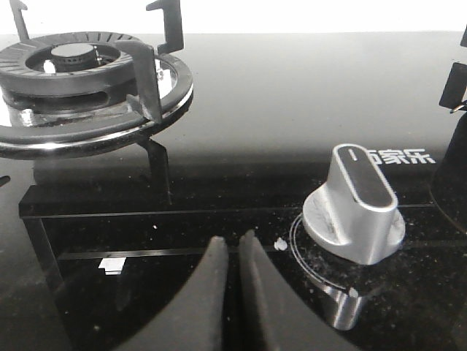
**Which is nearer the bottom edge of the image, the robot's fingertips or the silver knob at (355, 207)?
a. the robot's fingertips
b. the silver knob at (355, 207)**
a

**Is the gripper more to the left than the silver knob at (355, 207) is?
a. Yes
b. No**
a

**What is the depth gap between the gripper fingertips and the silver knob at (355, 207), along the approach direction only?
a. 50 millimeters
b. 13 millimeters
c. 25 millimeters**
c

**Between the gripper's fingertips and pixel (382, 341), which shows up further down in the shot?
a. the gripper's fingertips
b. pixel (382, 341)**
b

